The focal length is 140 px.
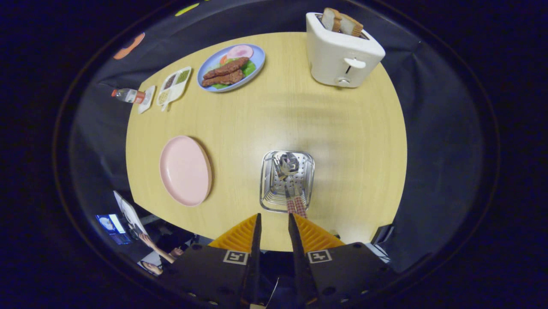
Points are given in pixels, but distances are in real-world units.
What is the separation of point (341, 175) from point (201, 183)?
0.35m

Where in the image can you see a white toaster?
(342, 49)

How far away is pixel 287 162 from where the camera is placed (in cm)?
27.7

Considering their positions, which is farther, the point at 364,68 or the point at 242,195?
the point at 242,195

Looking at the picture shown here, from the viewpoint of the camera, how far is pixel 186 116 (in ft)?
1.06

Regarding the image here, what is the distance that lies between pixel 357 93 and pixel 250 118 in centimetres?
28.0

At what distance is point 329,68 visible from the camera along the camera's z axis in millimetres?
197

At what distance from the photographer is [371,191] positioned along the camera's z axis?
27.7 cm

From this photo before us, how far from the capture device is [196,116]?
1.051ft

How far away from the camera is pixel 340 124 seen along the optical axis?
0.28 m

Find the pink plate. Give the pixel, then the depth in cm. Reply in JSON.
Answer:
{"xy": [185, 170], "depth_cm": 32.6}

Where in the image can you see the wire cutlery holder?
[285, 177]

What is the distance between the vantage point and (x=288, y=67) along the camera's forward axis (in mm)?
284

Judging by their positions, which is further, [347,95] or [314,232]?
[347,95]

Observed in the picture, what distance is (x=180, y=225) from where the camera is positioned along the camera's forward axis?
0.36m

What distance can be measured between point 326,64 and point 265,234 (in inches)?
18.43

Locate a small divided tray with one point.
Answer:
[173,85]

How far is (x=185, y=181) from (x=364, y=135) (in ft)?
1.61

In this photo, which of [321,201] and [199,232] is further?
[199,232]

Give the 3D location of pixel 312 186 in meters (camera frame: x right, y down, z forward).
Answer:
(0.075, 0.072, 0.288)

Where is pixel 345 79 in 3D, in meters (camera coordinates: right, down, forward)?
(0.142, -0.186, 0.217)

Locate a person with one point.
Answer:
(161, 255)
